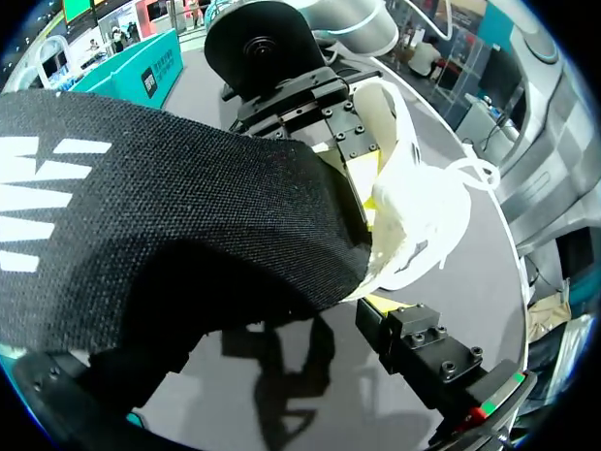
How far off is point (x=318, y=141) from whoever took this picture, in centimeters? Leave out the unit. 26.7
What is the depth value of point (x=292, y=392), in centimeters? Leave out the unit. 14.0
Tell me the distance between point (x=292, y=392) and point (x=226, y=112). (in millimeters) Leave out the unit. 382
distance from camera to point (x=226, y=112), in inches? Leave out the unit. 11.2
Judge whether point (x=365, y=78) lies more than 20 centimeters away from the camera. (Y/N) N
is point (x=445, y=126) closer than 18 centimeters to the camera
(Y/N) N
